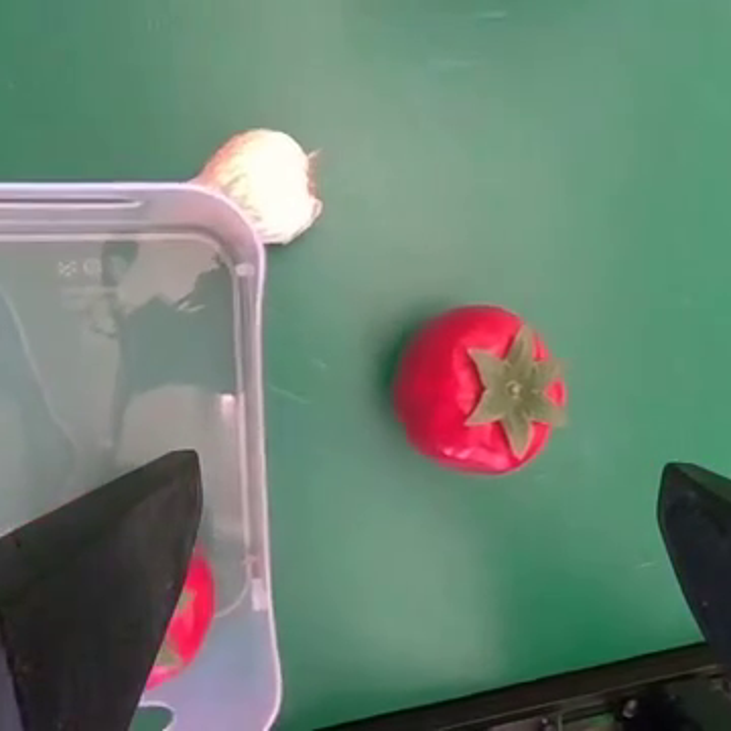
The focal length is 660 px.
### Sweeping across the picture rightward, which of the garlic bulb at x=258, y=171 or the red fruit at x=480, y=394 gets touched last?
the red fruit

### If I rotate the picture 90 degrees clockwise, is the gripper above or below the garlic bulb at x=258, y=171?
below

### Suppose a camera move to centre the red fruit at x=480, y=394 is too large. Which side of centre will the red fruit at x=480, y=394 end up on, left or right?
left

